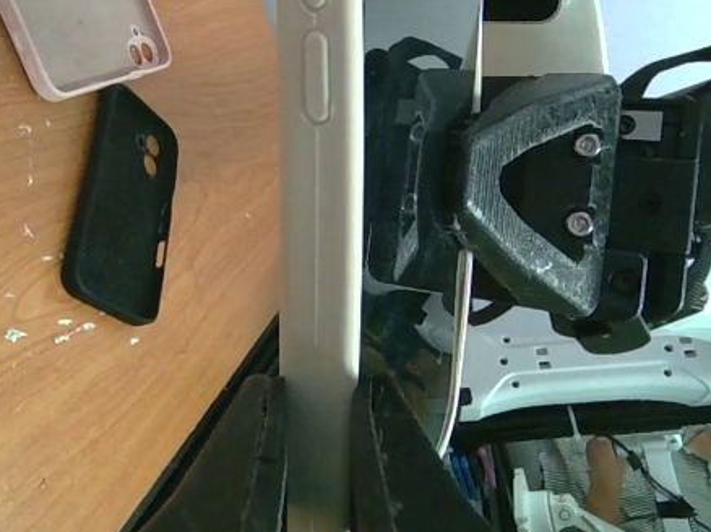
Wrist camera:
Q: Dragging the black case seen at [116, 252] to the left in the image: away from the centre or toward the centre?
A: away from the centre
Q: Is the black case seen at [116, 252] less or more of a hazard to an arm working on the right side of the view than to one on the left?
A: less
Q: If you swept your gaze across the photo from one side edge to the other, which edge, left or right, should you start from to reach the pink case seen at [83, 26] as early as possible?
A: left
